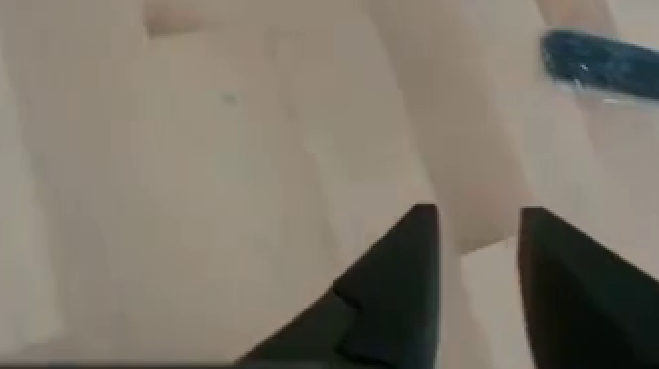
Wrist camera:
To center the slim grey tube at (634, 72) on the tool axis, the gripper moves 101 millimetres right and 37 millimetres down.
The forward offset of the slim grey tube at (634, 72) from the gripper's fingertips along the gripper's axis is 235 millimetres.
